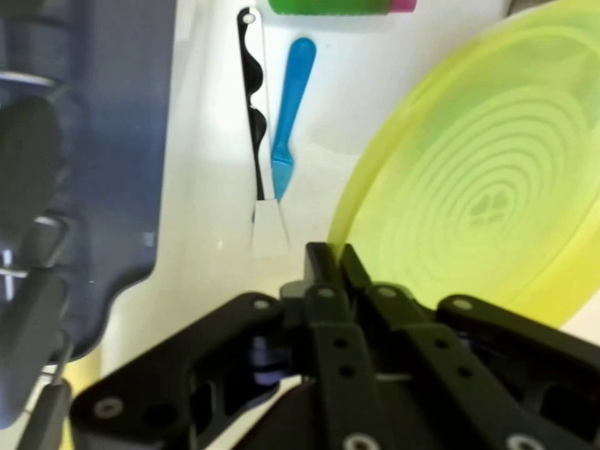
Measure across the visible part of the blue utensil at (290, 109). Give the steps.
Real size ≈ 13.4 cm
Edge pixels: (275, 191), (305, 37)
Size in the image = √((305 - 275)² + (191 - 37)²) = 157 px
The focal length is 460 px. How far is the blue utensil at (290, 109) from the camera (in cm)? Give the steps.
Depth = focal length · real size / size in the image = 460 · 13.4 / 157 = 39.3 cm
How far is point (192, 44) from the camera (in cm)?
38.3
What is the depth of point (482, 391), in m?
0.082
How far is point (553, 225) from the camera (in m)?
0.213
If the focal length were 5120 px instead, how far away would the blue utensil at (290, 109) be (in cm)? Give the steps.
Depth = focal length · real size / size in the image = 5120 · 13.4 / 157 = 437.0 cm
